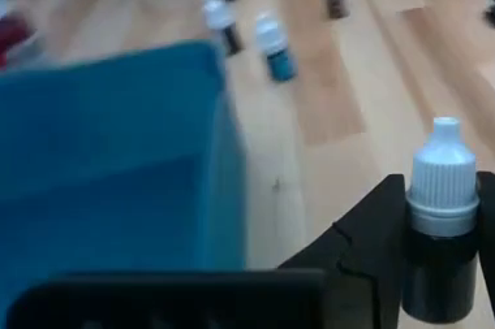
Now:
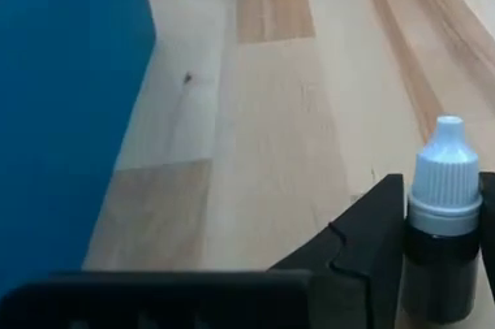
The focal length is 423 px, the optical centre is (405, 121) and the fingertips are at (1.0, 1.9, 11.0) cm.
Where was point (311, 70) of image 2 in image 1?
[370, 166]
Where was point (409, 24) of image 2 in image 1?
[439, 104]
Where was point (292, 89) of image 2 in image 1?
[358, 186]
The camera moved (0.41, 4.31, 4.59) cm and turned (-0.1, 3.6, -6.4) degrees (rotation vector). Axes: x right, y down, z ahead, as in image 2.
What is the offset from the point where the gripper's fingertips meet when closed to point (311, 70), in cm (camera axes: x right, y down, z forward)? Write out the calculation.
Match in image 1: (370, 166)
Lens distortion: small
Without the rotation = (370, 166) rotated by (0.1, -3.6, 6.4) degrees = (338, 160)
Parallax in y = 160 - 70 = 90 px
Pixels from centre = 160 - 121 = 39 px
Depth = (focal length * move down - pixels from centre * move ahead) / parallax = (423 * 4.31 - 39 * 4.59) / 90 = (1823.13 - 179.01) / 90 = 1644.12 / 90 = 18.3 cm
Right of the camera = (x - centre x) * depth / focal length = (311 - 405) * 18.3 / 423 = -4.1 cm
Down from the camera = (y - centre y) * depth / focal length = (70 - 121) * 18.3 / 423 = -2.2 cm
Offset = (right, down, depth) - fingertips = (-4.1, -2.2, 18.3) - (1.0, 1.9, 11.0) = (-5.1, -4.1, 7.3) cm
Would closing now pinch that exact spot? no
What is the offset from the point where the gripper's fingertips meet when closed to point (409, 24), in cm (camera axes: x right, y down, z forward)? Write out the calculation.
Match in image 1: (439, 104)
Lens distortion: small
Without the rotation = (439, 104) rotated by (0.1, -3.6, 6.4) degrees = (414, 106)
Parallax in y = 106 - 24 = 82 px
Pixels from centre = 106 - 121 = -15 px
Depth = (focal length * move down - pixels from centre * move ahead) / parallax = (423 * 4.31 - (-15) * 4.59) / 82 = (1823.13 - (-68.85)) / 82 = 1891.98 / 82 = 23.1 cm
Right of the camera = (x - centre x) * depth / focal length = (409 - 405) * 23.1 / 423 = 0.2 cm
Down from the camera = (y - centre y) * depth / focal length = (24 - 121) * 23.1 / 423 = -5.3 cm
Offset = (right, down, depth) - fingertips = (0.2, -5.3, 23.1) - (1.0, 1.9, 11.0) = (-0.8, -7.2, 12.1) cm
Would closing now pinch that exact spot? no
